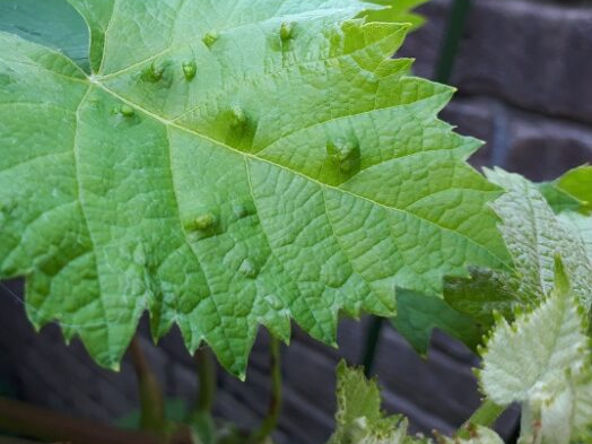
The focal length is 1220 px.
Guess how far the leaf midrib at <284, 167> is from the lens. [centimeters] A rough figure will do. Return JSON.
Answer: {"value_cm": 26}
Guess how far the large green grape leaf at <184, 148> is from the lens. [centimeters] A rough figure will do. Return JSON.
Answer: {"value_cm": 26}
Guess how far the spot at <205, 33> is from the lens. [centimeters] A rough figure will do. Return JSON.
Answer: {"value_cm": 28}
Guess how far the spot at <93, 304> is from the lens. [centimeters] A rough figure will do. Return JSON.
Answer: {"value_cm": 24}
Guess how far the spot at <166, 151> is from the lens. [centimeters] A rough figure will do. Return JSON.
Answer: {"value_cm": 26}
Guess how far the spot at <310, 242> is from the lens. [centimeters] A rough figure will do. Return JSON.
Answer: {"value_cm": 25}
